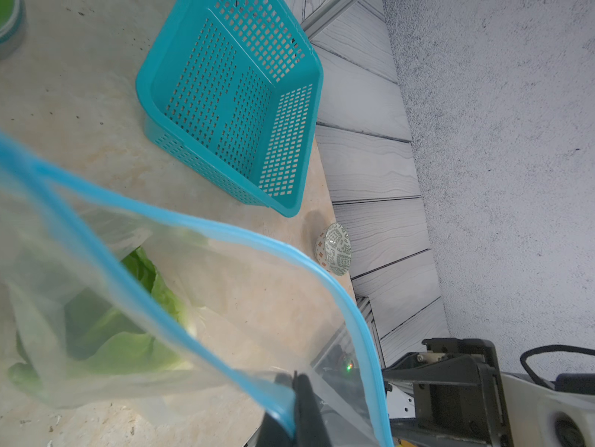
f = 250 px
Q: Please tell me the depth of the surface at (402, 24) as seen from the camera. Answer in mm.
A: About 561 millimeters from the camera.
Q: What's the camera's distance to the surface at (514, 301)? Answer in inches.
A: 23.1 inches, roughly.
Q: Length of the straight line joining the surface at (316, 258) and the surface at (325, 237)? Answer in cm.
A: Approximately 5.0 centimeters.
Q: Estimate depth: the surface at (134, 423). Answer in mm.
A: Roughly 278 millimeters from the viewpoint.
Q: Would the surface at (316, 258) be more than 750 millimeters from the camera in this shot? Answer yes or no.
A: No
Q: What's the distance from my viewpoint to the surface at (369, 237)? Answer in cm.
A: Around 71.5 centimeters.
